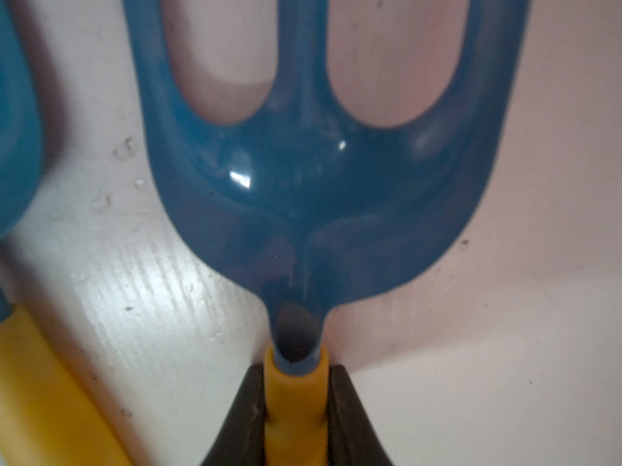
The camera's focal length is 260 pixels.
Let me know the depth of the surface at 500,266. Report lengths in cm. Roughly 8.4 cm
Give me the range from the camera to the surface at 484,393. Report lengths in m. Roughly 0.109 m
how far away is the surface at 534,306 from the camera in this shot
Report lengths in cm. Roughly 9.2 cm
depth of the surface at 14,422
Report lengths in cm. Roughly 7.4 cm
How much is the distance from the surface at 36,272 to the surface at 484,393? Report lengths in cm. Roughly 16.1 cm
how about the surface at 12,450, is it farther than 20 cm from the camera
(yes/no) No
